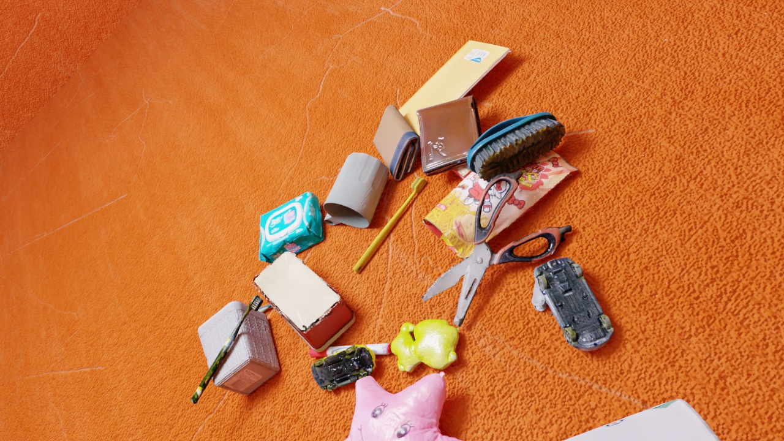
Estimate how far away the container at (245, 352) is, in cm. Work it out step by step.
Edges: (226, 305), (253, 391)
Real size across the line of sight ≈ 14.6 cm
Size in the image = √((253 − 226)² + (391 − 305)²) = 90 px
Focal length ≈ 560 px
Depth = focal length × real size ÷ size in the image = 560 × 14.6 ÷ 90 = 90.8 cm
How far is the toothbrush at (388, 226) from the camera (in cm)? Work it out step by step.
Edges: (423, 178), (357, 272)
Real size across the line of sight ≈ 18.9 cm
Size in the image = √((423 − 357)² + (272 − 178)²) = 115 px
Depth = focal length × real size ÷ size in the image = 560 × 18.9 ÷ 115 = 92.0 cm
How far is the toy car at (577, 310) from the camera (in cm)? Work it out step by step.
Edges: (545, 262), (595, 350)
Real size across the line of sight ≈ 12.1 cm
Size in the image = √((595 − 545)² + (350 − 262)²) = 101 px
Depth = focal length × real size ÷ size in the image = 560 × 12.1 ÷ 101 = 67.1 cm
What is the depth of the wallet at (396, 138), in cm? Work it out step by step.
Edges: (382, 115), (413, 169)
Real size across the line of sight ≈ 10.7 cm
Size in the image = √((413 − 382)² + (169 − 115)²) = 62 px
Depth = focal length × real size ÷ size in the image = 560 × 10.7 ÷ 62 = 96.6 cm
